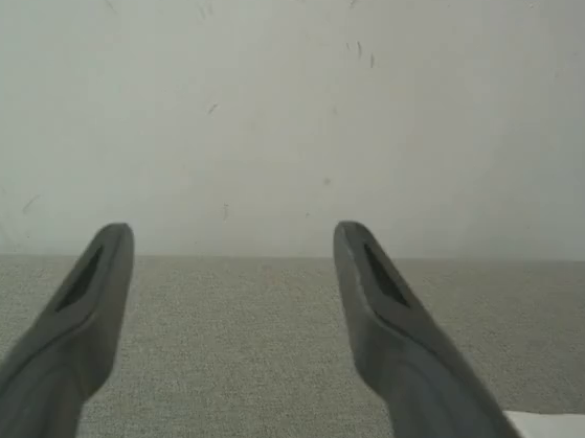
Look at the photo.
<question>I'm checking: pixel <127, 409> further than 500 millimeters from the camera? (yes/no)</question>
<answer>no</answer>
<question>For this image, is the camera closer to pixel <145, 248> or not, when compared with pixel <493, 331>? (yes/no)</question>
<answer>no</answer>
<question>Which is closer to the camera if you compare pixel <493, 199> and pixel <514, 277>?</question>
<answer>pixel <514, 277></answer>
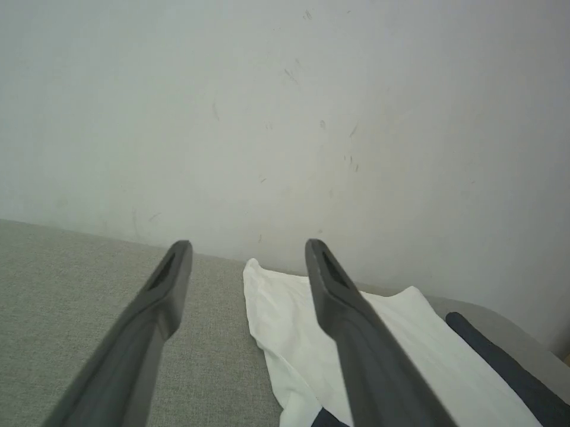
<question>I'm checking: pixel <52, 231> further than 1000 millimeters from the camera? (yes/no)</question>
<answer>no</answer>
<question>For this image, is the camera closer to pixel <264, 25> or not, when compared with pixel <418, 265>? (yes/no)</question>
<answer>yes</answer>
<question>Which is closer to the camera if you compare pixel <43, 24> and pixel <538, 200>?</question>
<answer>pixel <43, 24></answer>
